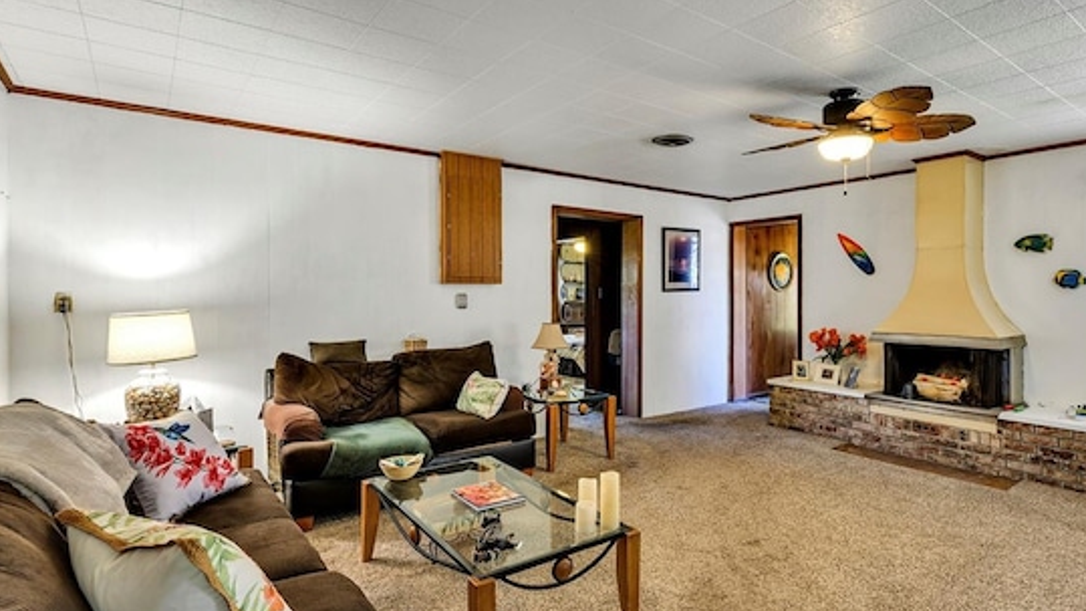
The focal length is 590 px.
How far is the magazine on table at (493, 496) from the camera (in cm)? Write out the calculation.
Endpoints: (452, 494), (525, 500)
Physical size: about 32.9 cm
Size in the image = sqrt((525 - 452)^2 + (500 - 494)^2) = 73 px
Distance = focal length * physical size / size in the image = 590 * 32.9 / 73 = 265.9 cm
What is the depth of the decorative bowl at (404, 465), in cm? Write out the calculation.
Endpoints: (378, 466), (424, 461)
Physical size: about 22.0 cm
Size in the image = sqrt((424 - 378)^2 + (466 - 461)^2) = 46 px
Distance = focal length * physical size / size in the image = 590 * 22.0 / 46 = 282.2 cm
